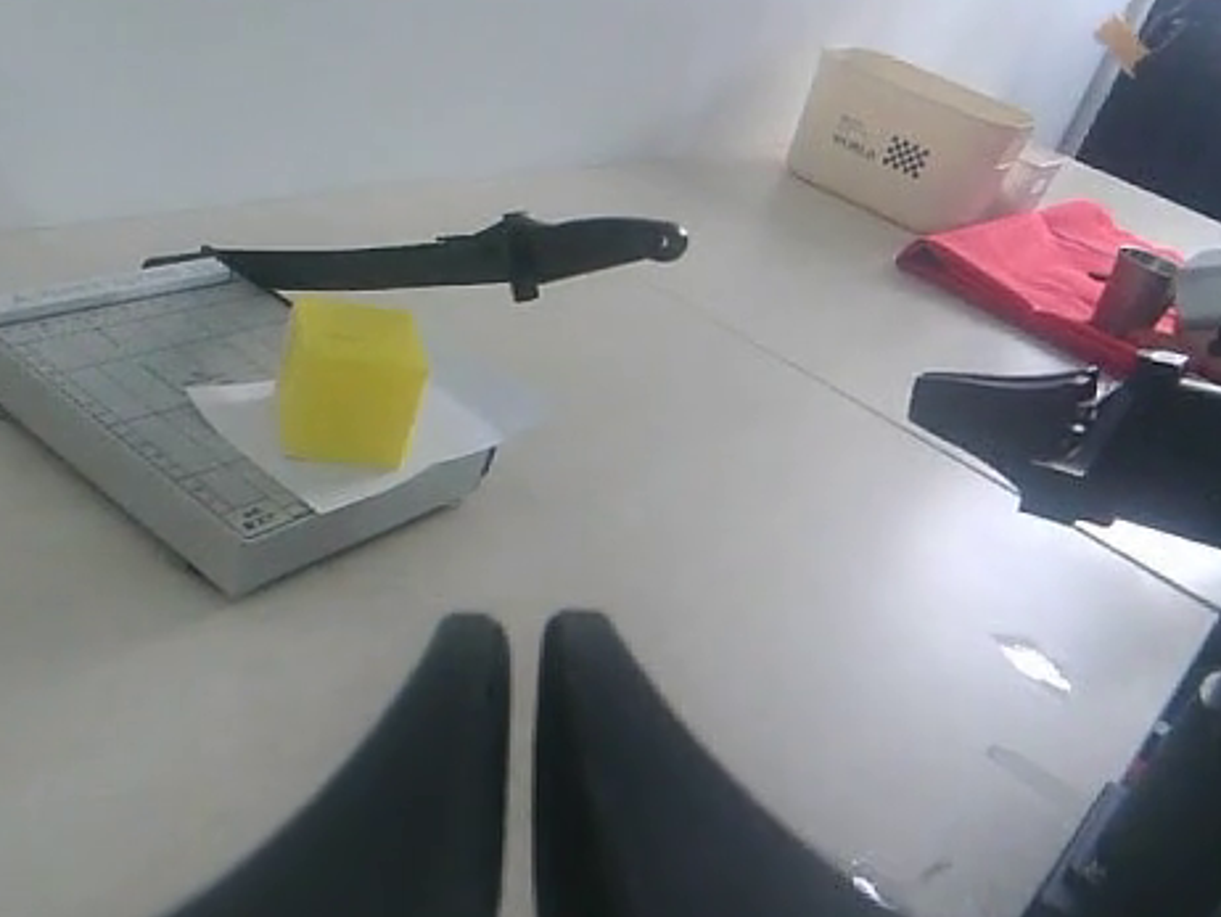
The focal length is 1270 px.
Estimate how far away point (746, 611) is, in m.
0.703
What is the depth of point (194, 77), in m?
0.880
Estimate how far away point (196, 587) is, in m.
0.589
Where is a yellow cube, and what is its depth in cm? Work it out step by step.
Location: (355, 368)
Endpoints: (342, 460), (362, 306)
Size in pixels = √((362 − 342)² + (460 − 306)²) = 155 px
Physical size ≈ 8.1 cm
Depth = focal length × physical size / size in pixels = 1270 × 8.1 / 155 = 66.4 cm
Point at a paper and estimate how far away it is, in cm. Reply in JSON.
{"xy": [453, 429], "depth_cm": 69.7}
